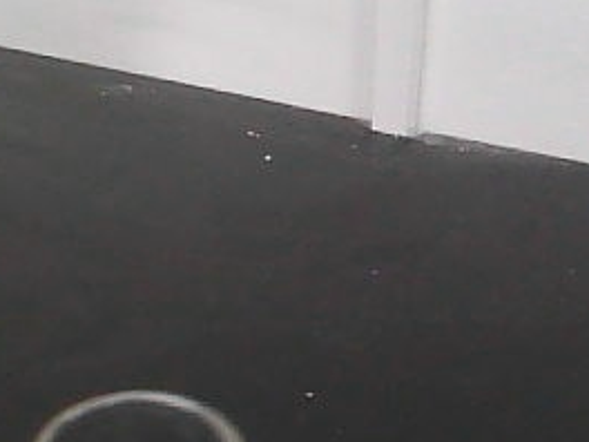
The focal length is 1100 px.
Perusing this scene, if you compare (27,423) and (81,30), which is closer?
(27,423)

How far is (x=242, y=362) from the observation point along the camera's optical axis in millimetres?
443

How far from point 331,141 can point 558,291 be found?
0.666 feet

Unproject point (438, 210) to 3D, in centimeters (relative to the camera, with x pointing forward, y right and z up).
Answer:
(57.8, 7.2, 0.5)

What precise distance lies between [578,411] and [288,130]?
1.022 ft

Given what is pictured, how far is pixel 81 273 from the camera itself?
0.510 m

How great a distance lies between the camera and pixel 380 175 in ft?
2.034

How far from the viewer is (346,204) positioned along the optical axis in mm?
586

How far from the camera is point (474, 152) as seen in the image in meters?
0.650

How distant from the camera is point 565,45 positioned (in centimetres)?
61.9

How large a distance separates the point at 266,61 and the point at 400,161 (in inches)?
5.46

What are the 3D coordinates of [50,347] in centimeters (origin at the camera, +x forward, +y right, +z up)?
(45.0, -10.2, -5.3)

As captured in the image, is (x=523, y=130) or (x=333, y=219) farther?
(x=523, y=130)

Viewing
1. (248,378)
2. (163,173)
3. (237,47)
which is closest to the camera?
(248,378)

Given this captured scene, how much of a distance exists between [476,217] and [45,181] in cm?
23.3

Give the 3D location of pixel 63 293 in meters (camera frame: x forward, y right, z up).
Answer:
(0.492, -0.105, -0.033)

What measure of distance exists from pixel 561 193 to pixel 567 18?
9.3 centimetres

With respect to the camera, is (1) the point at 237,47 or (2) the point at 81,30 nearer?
(1) the point at 237,47

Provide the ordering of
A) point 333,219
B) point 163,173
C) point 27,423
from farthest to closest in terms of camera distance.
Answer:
point 163,173 → point 333,219 → point 27,423

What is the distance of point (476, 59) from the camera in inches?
25.54

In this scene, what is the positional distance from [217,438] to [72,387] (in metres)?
0.337

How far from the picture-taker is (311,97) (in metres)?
0.719

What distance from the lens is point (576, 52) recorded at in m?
0.617
